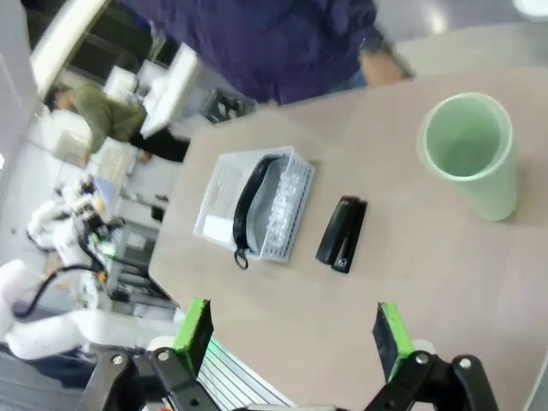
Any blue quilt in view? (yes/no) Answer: no
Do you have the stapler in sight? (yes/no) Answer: yes
